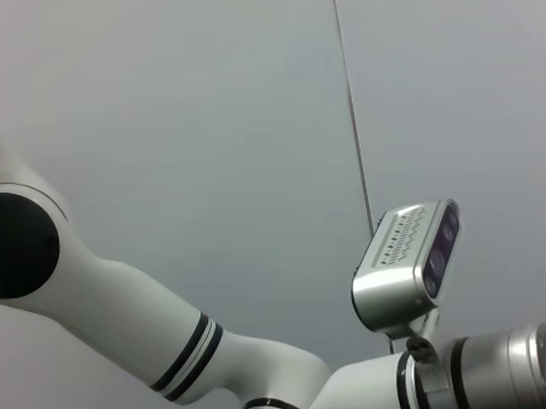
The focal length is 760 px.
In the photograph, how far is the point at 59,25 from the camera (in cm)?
72.7

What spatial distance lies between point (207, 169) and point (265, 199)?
0.204 ft

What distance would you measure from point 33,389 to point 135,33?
34.7 centimetres

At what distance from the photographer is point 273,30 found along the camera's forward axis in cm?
73.7

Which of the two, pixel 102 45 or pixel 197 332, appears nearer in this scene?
pixel 197 332

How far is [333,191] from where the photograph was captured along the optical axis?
73.5 centimetres

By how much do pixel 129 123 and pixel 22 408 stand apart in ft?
0.934

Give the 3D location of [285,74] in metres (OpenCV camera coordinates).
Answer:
(0.012, -0.124, 0.736)

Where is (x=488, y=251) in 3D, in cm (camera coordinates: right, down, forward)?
(21.1, 4.6, 74.2)

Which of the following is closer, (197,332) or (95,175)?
(197,332)

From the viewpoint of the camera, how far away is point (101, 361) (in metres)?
0.720

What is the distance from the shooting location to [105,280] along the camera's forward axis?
476mm

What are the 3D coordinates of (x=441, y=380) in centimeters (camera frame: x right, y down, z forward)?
(9.9, 10.3, 44.1)

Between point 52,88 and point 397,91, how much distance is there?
1.067ft

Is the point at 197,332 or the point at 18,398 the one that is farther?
the point at 18,398

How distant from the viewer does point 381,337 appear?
0.729 metres

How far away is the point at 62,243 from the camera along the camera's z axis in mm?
461

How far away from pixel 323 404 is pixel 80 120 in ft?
1.256

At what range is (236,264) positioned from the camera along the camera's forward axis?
28.67 inches

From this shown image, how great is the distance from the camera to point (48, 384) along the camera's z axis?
0.717 m

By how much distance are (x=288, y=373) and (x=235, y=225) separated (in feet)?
0.791
